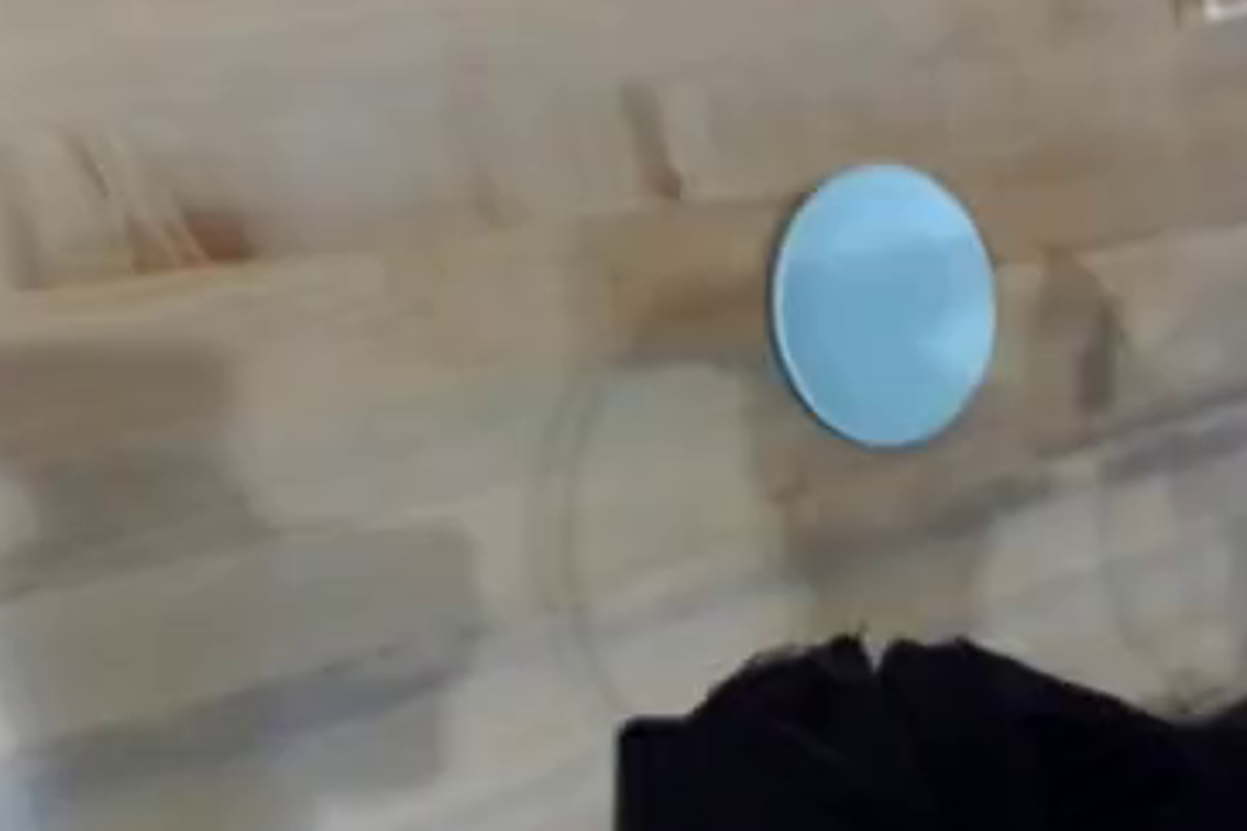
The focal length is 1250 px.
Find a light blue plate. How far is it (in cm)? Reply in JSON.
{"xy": [884, 269], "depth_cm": 51.6}
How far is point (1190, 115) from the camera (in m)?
0.599
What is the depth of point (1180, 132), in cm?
59.6
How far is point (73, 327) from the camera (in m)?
0.383
